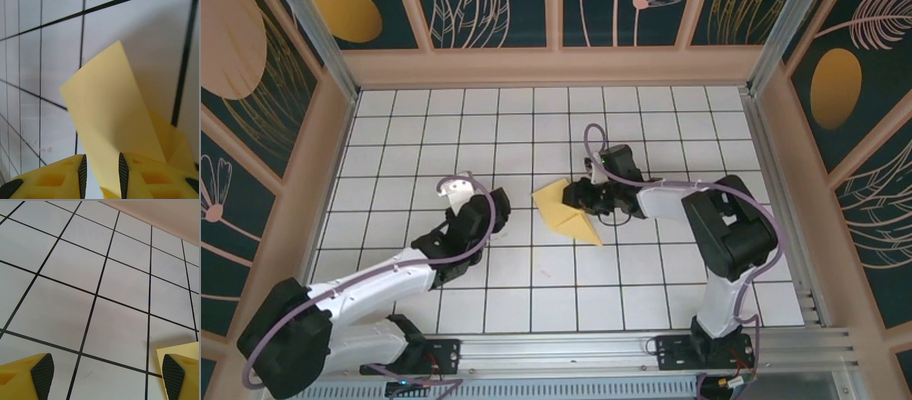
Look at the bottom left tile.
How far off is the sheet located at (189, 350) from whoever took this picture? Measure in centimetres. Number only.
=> 24.1
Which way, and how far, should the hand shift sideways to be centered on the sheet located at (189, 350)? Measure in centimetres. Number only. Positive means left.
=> -12.2
